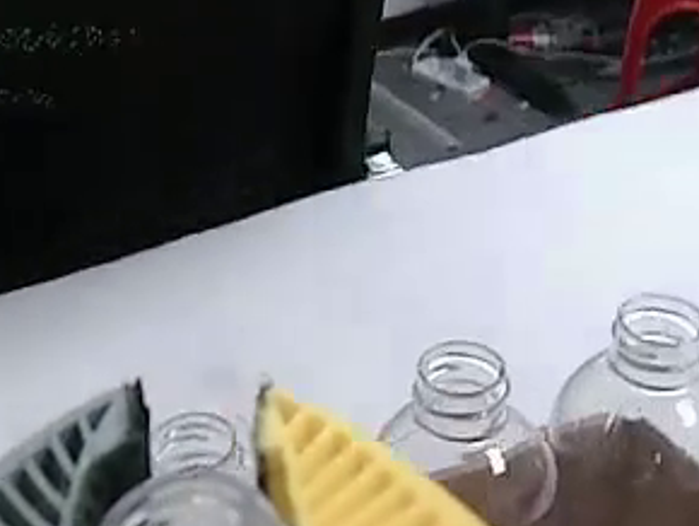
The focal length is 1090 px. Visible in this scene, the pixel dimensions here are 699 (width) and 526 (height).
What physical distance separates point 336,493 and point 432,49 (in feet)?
7.125

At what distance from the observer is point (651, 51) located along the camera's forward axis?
5.648 ft

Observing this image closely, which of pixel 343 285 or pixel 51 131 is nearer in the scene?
pixel 343 285

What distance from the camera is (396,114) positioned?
203.0 centimetres

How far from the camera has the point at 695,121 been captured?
1.761 feet

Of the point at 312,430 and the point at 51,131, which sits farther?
the point at 51,131

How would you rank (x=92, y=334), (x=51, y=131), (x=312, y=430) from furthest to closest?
(x=51, y=131), (x=92, y=334), (x=312, y=430)

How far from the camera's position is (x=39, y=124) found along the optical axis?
56.6 cm

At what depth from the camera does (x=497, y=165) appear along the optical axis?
516mm

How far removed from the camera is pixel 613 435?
0.240 meters

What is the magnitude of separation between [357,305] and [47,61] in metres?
0.224

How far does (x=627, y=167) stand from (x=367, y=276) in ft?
0.460

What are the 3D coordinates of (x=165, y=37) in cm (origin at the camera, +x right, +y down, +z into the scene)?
(-9.9, -12.1, 57.2)

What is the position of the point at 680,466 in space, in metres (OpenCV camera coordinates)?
(0.070, 0.043, 0.244)

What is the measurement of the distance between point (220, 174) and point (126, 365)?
0.280m

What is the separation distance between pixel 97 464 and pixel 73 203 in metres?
0.526

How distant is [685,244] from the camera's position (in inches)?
17.99

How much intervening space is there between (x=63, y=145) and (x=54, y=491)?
502 millimetres

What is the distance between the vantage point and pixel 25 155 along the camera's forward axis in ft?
1.892

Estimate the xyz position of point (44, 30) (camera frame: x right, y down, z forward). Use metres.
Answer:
(-0.151, -0.115, 0.523)

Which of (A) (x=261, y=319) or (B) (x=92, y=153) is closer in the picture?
(A) (x=261, y=319)

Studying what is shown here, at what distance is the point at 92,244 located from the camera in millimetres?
646

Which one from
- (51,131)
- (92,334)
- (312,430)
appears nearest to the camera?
(312,430)
